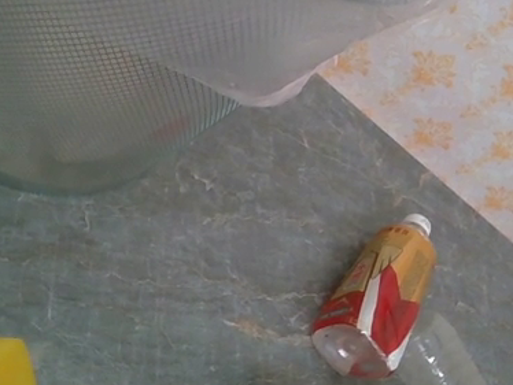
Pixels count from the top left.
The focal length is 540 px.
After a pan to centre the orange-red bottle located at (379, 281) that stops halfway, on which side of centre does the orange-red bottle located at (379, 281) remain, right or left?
Right.
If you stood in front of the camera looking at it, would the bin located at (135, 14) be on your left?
No.
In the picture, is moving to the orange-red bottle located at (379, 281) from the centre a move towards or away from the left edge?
Away from.
